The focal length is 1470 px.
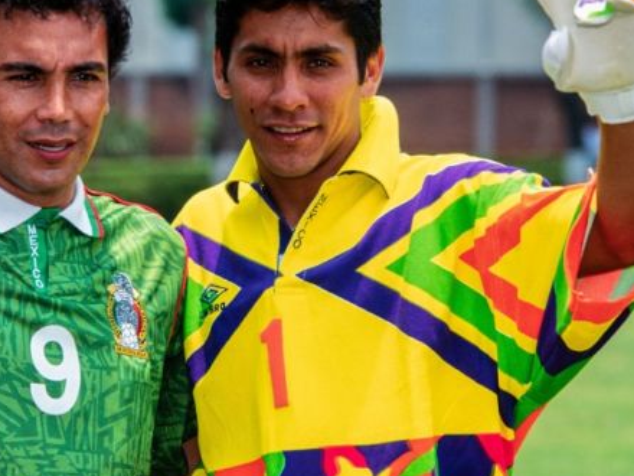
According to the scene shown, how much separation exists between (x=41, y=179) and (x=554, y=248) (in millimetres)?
1056

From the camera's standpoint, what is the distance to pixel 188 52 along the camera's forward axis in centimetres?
3181

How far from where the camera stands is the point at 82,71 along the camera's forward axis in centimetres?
308

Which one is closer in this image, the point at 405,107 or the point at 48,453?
the point at 48,453

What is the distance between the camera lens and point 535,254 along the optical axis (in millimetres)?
2872

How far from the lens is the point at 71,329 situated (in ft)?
9.95

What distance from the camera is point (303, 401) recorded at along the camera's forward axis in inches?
119

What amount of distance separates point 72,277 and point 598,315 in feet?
3.57

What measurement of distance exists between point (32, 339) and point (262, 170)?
64 centimetres

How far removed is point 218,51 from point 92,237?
1.62 ft

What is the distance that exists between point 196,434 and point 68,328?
0.46m

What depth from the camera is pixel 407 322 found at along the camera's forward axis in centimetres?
299

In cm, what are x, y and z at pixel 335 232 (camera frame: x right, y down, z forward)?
(4, -1, 309)

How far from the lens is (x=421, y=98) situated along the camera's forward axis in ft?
105

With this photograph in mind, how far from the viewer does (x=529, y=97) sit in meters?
32.3

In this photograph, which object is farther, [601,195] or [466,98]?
[466,98]

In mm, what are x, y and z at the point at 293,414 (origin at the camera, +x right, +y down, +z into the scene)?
(-49, 361, 3020)

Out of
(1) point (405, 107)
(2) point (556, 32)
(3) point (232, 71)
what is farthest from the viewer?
(1) point (405, 107)

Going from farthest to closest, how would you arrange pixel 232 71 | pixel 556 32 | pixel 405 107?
1. pixel 405 107
2. pixel 232 71
3. pixel 556 32

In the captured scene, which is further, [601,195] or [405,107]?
[405,107]

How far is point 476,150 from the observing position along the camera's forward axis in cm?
3231

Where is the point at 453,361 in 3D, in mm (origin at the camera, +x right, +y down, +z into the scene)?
(271, 246, 2965)

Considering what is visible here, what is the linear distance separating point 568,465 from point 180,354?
5.35 metres
